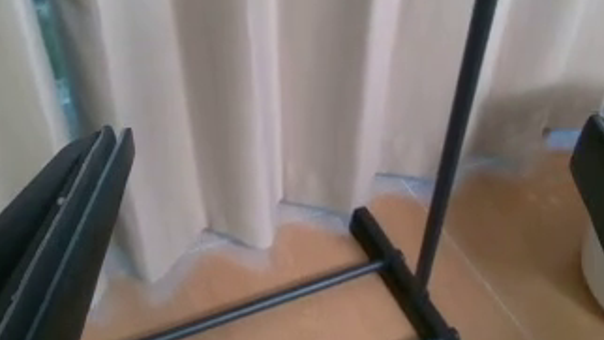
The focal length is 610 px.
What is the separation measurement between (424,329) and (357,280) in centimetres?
14.3

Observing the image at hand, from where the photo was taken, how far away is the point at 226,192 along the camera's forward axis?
0.957 metres

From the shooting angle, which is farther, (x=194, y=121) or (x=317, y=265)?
(x=317, y=265)

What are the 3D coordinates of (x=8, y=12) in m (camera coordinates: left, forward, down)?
(0.298, 0.622, -0.160)

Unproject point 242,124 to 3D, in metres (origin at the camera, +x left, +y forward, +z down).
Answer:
(0.081, 0.853, -0.064)

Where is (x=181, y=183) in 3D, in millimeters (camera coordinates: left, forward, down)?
(181, 923, 18)

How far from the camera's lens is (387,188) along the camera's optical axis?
1182 mm

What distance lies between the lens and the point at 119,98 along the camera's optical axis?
73.4cm

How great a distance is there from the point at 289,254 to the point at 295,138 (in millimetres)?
208

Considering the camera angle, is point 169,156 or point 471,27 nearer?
point 471,27

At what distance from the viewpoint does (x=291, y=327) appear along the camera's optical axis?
0.956 metres

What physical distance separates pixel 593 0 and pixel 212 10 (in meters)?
0.689

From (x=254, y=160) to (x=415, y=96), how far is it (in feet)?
1.066

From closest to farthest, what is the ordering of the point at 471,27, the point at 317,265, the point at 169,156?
the point at 471,27, the point at 169,156, the point at 317,265

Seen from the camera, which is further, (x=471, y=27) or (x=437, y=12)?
(x=437, y=12)

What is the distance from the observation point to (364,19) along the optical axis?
833mm

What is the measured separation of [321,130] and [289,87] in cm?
9.1

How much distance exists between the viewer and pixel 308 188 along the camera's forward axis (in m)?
1.078

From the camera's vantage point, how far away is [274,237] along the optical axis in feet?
3.601

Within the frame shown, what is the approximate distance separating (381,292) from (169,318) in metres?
0.342

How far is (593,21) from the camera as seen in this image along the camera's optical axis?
3.557 feet

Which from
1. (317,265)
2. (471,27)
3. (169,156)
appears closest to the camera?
(471,27)

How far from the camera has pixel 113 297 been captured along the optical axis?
98.6cm
